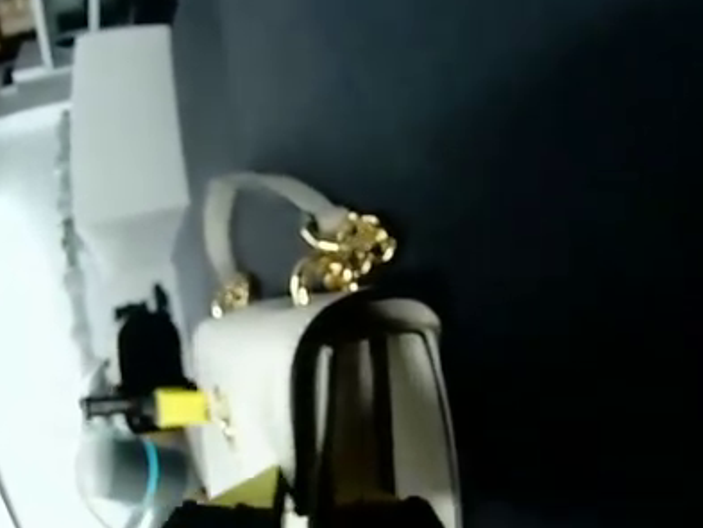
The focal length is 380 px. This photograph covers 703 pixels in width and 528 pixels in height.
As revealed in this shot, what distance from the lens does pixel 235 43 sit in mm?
226

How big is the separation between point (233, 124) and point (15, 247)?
9.466ft

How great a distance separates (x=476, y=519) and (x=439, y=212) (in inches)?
3.77

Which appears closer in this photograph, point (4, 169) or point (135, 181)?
point (135, 181)

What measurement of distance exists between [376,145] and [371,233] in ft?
0.097

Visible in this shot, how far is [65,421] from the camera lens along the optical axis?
5.691 ft

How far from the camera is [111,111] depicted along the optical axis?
0.388m

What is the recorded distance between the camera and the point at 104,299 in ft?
5.909

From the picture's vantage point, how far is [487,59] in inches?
3.16

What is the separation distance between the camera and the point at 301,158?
0.552ft

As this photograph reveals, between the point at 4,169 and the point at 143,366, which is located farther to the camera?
the point at 4,169

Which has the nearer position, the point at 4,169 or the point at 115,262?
the point at 115,262

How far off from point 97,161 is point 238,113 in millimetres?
265

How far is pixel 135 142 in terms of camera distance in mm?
399

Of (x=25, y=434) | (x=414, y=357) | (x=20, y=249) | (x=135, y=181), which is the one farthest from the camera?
(x=20, y=249)

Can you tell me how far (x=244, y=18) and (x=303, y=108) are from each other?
11.4 cm

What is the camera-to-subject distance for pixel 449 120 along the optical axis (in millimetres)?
95

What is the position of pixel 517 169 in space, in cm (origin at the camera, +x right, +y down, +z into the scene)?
(3.9, -2.3, 8.1)

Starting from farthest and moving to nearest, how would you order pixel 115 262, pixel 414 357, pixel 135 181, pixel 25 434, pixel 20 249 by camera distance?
pixel 20 249
pixel 25 434
pixel 115 262
pixel 135 181
pixel 414 357

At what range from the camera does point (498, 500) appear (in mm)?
89

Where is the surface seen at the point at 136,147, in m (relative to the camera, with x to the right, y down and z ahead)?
(-0.256, -0.153, 0.400)

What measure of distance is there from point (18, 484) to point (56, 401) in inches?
30.70

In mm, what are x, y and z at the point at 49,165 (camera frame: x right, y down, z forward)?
(-2267, -877, 2187)
